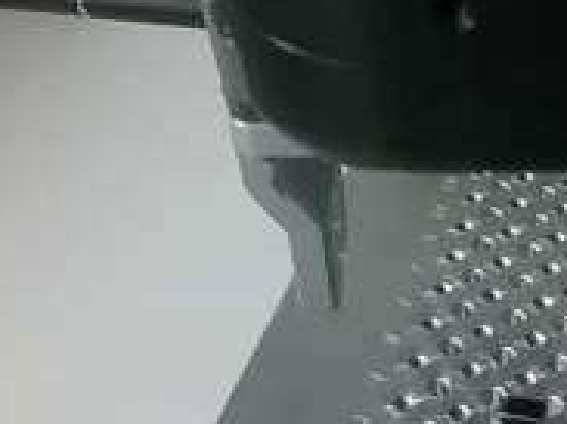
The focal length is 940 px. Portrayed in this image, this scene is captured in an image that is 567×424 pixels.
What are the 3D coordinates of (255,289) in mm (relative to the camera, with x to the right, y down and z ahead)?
(-41, 115, 1420)

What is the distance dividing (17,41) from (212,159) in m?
0.641

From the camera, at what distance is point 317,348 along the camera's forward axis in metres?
0.355

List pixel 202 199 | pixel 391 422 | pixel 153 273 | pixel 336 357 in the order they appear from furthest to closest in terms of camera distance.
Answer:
pixel 202 199 > pixel 153 273 > pixel 336 357 > pixel 391 422

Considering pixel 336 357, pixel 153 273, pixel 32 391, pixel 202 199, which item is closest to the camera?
pixel 336 357

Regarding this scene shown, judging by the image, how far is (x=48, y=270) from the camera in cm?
152.0

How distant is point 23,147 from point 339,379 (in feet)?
5.033

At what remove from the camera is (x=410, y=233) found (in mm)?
399

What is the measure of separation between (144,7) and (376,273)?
1.182 ft

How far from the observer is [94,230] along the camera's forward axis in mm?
1578

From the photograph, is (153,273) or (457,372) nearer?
(457,372)

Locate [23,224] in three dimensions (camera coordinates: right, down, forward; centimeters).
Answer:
(-41.5, 2.1, 161.7)

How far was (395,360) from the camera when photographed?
343 millimetres

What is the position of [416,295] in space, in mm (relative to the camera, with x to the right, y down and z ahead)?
(52, 33, 369)

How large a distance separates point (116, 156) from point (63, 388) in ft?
1.706

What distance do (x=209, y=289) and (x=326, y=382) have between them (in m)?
1.103

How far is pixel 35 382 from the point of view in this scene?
1.345 m

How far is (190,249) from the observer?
4.959 ft

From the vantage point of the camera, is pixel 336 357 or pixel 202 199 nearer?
pixel 336 357

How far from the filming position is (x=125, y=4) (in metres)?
0.678

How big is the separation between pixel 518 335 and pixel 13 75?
5.835ft

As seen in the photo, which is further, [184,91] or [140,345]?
[184,91]

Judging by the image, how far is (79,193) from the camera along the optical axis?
1.659 metres
